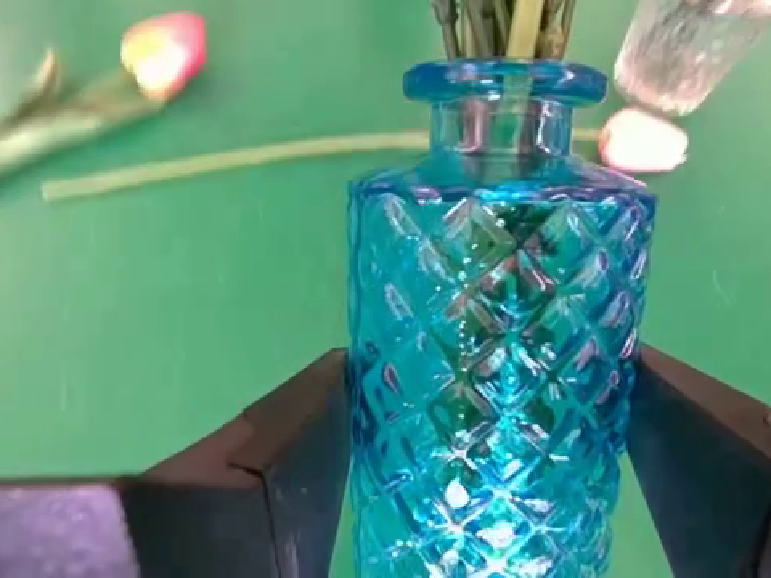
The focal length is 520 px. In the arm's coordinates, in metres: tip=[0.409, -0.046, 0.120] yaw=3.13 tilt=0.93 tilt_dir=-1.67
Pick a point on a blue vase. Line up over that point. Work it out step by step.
Blue vase: pixel (501, 232)
Spot straight below the gripper: (474, 373)
Offset right in the picture: about -0.004 m
Offset up in the picture: about 0.004 m
Picture right, in the arm's axes = (cos(yaw), sin(yaw)) = (cos(3.13), sin(3.13)) = (-1.000, 0.012)
Picture up, in the arm's axes = (-sin(yaw), cos(yaw)) = (-0.012, -1.000)
Move = offset right * picture right + offset up * picture up = -0.004 * (-1.000, 0.012) + 0.004 * (-0.012, -1.000) = (0.004, -0.004) m
Goal = tip + move = (0.409, -0.046) + (0.004, -0.004) = (0.413, -0.050) m
Distance to move = sqrt(0.004^2 + (-0.004)^2) = 0.006 m
Lined up already (within 0.02 m)? 0.006 < 0.02, so yes
